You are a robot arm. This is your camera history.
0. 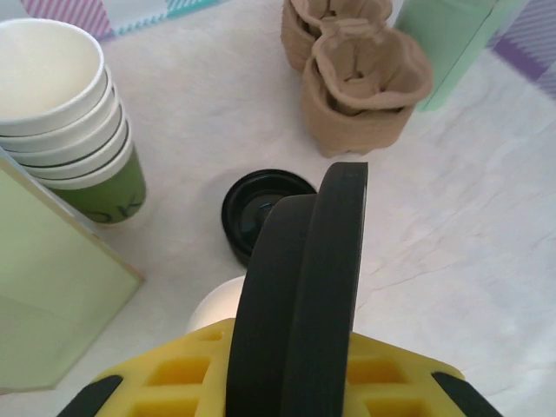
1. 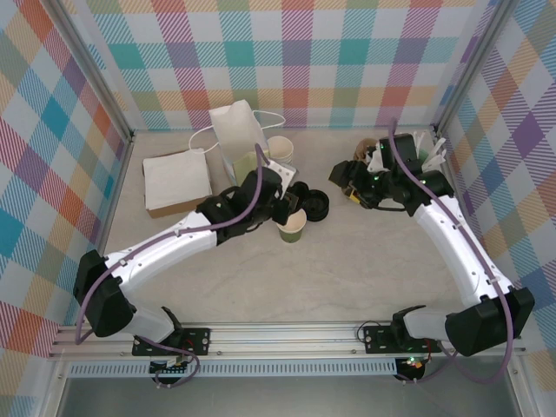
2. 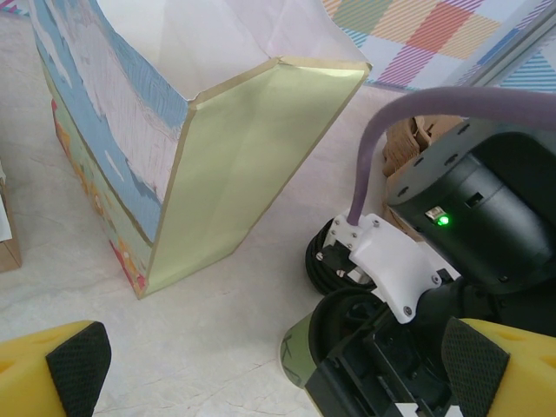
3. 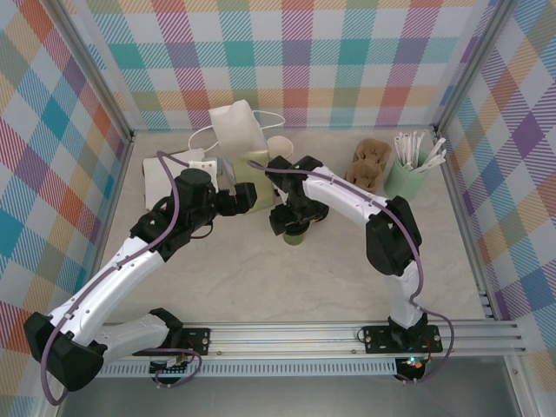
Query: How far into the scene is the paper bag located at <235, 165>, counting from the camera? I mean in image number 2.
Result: 18.3 cm
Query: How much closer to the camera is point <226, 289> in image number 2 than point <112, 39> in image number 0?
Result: 11.5 cm
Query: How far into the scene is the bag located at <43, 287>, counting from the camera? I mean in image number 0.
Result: 19.7 cm
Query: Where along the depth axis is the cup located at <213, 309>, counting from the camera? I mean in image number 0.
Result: 20.9 cm
